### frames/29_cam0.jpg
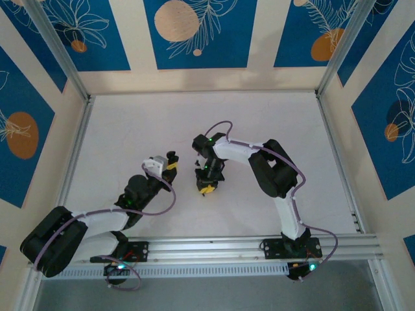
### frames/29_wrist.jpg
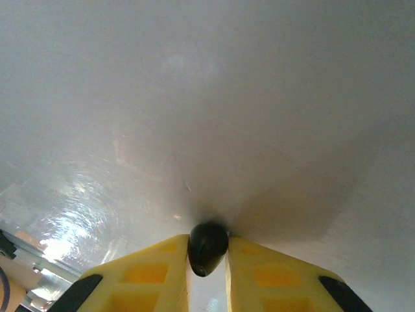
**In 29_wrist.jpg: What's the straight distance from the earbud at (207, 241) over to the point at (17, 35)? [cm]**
About 7.7 centimeters

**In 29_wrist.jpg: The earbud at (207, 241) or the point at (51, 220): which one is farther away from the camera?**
The point at (51, 220)

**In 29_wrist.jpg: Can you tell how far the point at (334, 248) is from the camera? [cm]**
About 7.3 centimeters

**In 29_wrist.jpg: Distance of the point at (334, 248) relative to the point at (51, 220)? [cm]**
About 16.3 centimeters

